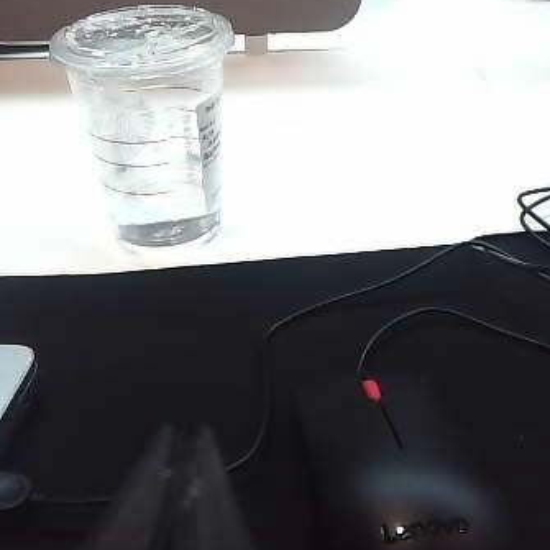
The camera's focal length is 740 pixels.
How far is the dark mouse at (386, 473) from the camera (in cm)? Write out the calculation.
Physical size ≈ 5.5 cm
Edges: (312, 485), (471, 461)
Size in pixels = √((471 - 312)² + (485 - 461)²) = 161 px
Distance from the camera = focal length · physical size / size in pixels = 740 · 5.5 / 161 = 25.3 cm
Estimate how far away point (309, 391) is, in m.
0.298
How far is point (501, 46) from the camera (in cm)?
71.4
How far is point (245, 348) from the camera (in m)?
0.343
